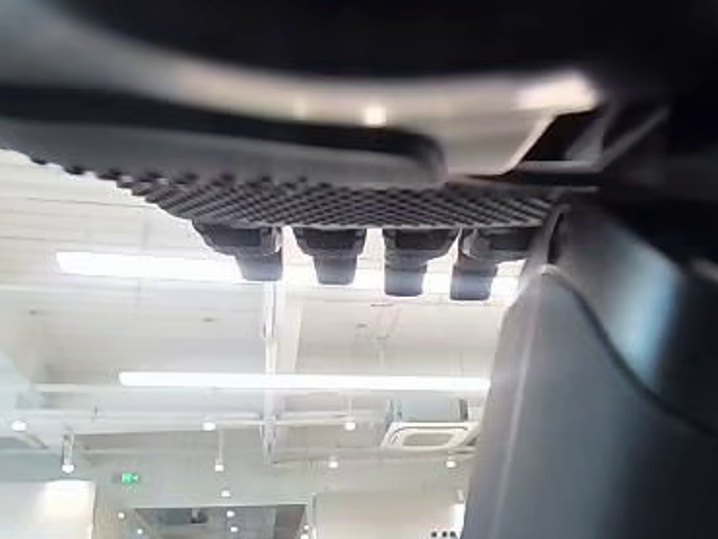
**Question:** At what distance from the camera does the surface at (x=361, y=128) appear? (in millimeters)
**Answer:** Around 58 mm

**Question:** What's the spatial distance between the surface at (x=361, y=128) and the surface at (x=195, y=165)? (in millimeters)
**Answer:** Around 19 mm

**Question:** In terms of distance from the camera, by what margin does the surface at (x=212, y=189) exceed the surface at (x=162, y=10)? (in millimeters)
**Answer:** Around 25 mm

